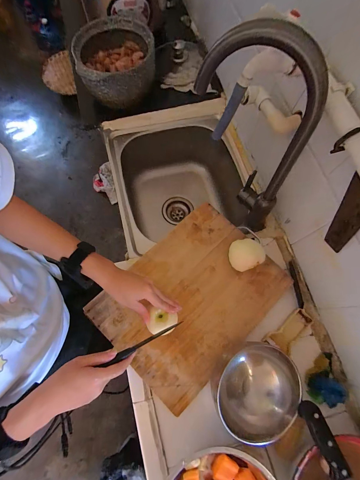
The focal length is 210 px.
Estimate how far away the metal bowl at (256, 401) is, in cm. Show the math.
Edge pixels: (257, 342), (257, 447)
Real size: about 19.0 cm
Size in pixels = 447 - 342 = 105 px
Distance = focal length * real size / size in pixels = 210 * 19.0 / 105 = 38.0 cm
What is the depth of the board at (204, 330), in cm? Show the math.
Edge pixels: (150, 389), (276, 263)
Real size: about 38.4 cm
Size in pixels = sqrt((276 - 150)^2 + (389 - 263)^2) = 178 px
Distance = focal length * real size / size in pixels = 210 * 38.4 / 178 = 45.3 cm
